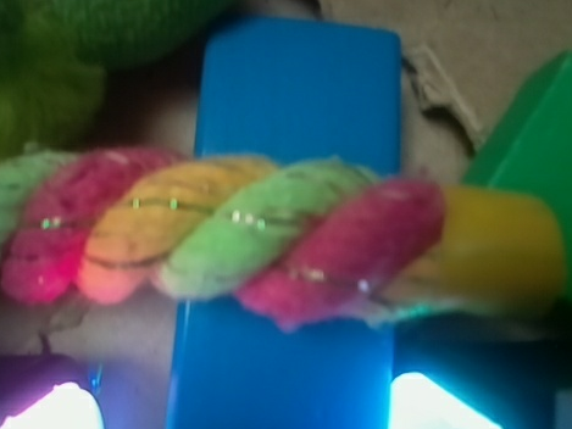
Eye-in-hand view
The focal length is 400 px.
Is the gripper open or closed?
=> It looks open
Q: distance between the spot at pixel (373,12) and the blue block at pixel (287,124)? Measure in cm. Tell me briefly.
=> About 3.5 centimetres apart.
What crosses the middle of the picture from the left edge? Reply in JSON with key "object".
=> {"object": "multicoloured twisted rope"}
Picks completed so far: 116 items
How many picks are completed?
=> 116 items
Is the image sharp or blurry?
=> Somewhat blurry
